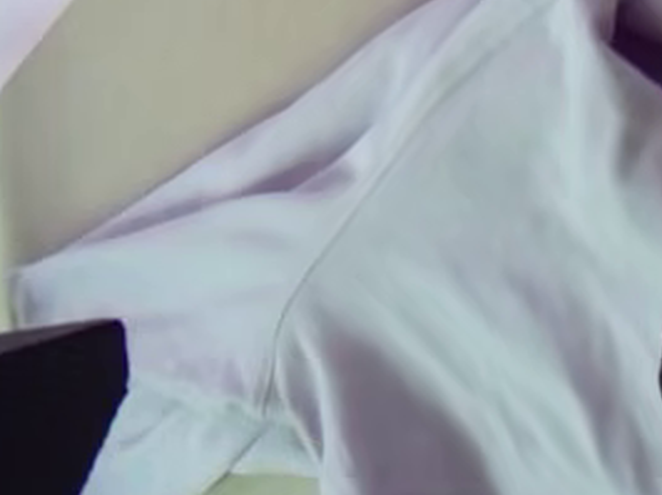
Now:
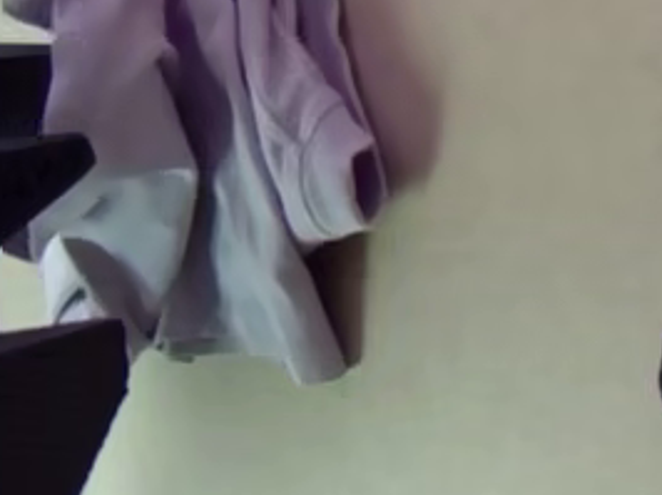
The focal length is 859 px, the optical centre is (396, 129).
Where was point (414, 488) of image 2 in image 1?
out of view
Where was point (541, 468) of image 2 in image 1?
out of view
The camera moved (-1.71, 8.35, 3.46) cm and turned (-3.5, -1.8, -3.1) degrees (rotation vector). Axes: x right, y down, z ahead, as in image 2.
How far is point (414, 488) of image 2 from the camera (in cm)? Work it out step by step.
Match in image 1: out of view, so can't triangulate
Estimated depth ≈ 29.9 cm
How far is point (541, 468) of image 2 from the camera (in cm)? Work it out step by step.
Match in image 1: out of view, so can't triangulate
Estimated depth ≈ 25.1 cm
